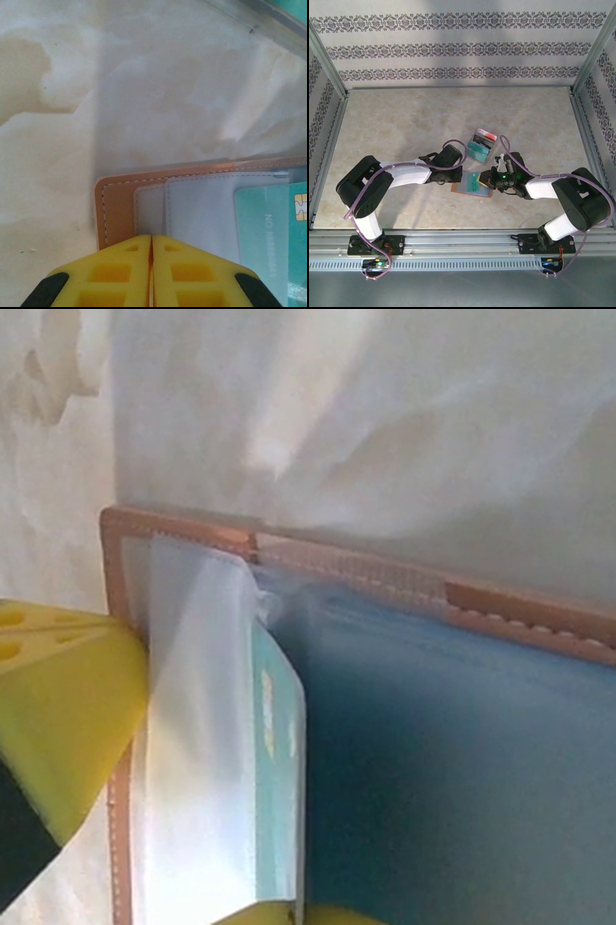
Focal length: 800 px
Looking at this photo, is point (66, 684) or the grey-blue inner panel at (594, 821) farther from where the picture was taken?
point (66, 684)

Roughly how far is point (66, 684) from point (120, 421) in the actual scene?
5.6cm

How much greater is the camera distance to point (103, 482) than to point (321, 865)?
5.7cm

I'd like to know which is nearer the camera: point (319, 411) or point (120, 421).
point (319, 411)

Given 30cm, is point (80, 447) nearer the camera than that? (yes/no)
yes

